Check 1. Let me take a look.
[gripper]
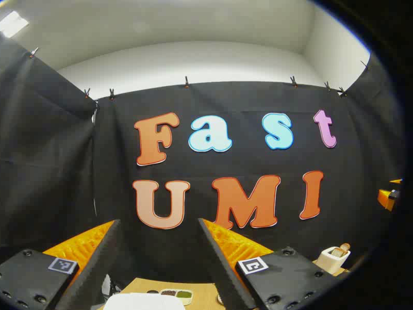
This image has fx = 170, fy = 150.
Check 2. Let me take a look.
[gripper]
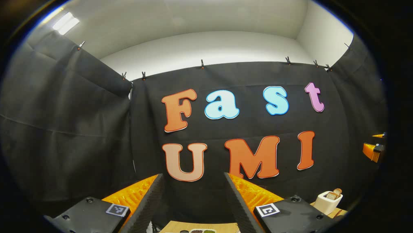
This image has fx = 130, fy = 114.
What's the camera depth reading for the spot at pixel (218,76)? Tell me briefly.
About 943 mm from the camera.
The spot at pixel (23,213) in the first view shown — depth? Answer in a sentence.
It's about 269 mm away.
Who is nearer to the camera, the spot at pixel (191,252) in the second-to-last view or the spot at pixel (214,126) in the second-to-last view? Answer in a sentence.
The spot at pixel (191,252) in the second-to-last view is closer to the camera.
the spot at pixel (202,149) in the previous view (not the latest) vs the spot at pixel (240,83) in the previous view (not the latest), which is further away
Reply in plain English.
The spot at pixel (240,83) in the previous view (not the latest), by depth.
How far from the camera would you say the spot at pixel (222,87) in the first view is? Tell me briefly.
968 mm from the camera.
